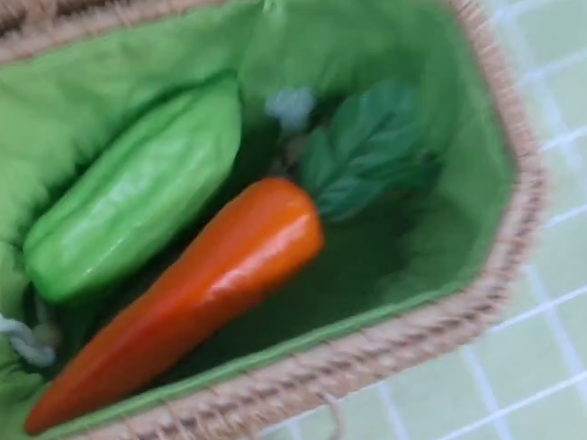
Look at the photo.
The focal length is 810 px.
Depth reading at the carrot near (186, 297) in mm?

Approximately 336 millimetres

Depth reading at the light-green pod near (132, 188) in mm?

Approximately 356 millimetres

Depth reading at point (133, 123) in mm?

Approximately 373 millimetres

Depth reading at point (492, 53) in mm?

Approximately 316 millimetres

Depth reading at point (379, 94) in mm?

Approximately 352 millimetres

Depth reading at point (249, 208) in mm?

Approximately 349 millimetres

